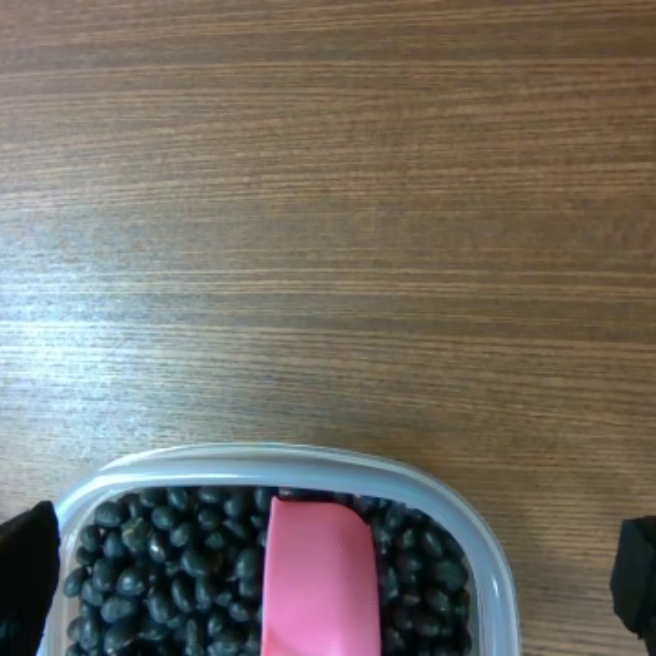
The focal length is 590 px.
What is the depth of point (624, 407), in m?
0.233
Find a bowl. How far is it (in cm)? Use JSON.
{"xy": [281, 465], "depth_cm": 18.9}
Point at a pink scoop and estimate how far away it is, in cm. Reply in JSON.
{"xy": [321, 602], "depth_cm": 17.8}
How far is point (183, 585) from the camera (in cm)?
19.7
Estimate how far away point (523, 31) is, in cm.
25.6
